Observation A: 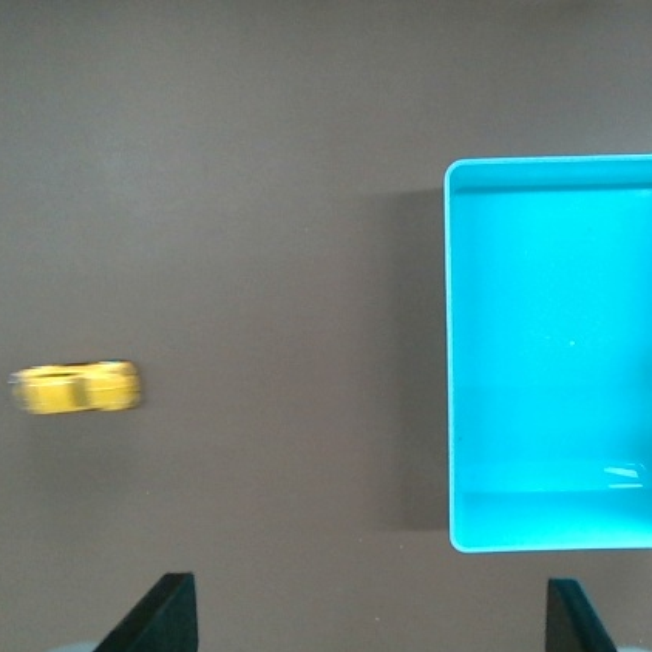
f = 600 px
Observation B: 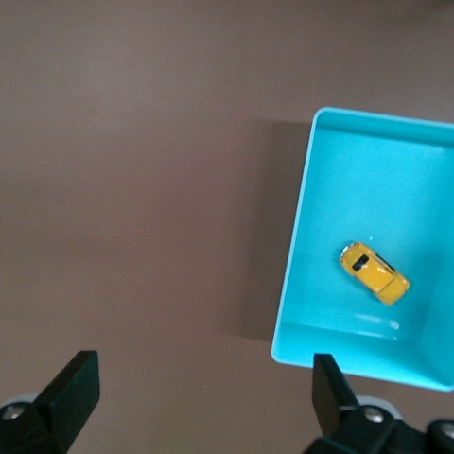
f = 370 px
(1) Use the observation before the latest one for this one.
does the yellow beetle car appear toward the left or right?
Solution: left
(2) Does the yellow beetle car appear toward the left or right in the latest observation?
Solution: right
